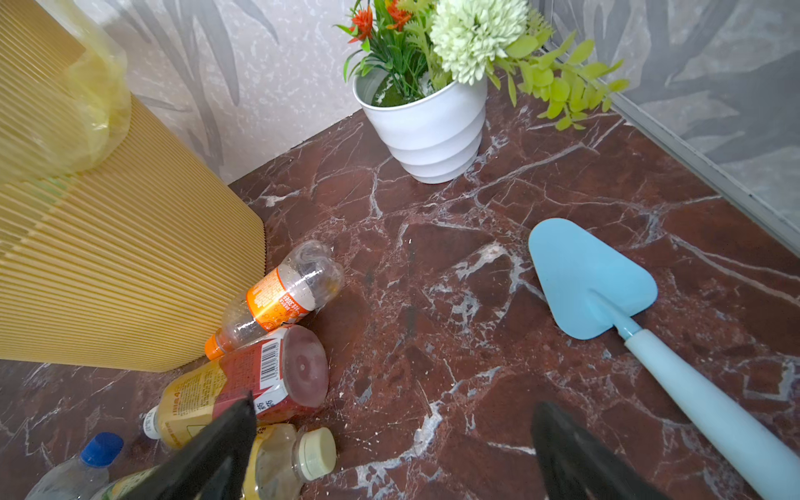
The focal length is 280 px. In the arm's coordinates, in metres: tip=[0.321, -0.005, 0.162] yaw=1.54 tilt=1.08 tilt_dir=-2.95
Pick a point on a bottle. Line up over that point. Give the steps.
Bottle: pixel (304, 282)
Going straight down, the gripper lands at: (463, 430)
Gap right in the image ≈ -0.125 m
Gap up in the image ≈ 0.115 m
Image right, in the arm's axes = (cos(yaw), sin(yaw)) = (cos(1.54), sin(1.54)) = (0.031, 1.000)
Image up, in the arm's axes = (-sin(yaw), cos(yaw)) = (-1.000, 0.031)
Move = gap right * image right + gap up * image up = -0.125 * (0.031, 1.000) + 0.115 * (-1.000, 0.031) = (-0.119, -0.121) m
Goal = tip + move = (0.321, -0.005) + (-0.119, -0.121) = (0.202, -0.126) m
Distance to move = sqrt((-0.119)^2 + (-0.121)^2) = 0.170 m
Already lined up (within 0.02 m)? 0.170 >= 0.02, so no
